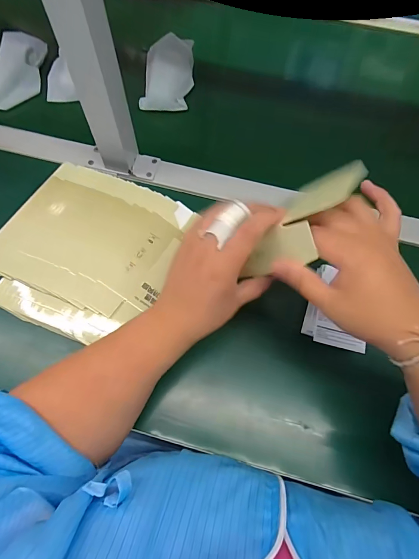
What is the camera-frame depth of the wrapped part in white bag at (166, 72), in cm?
53.5
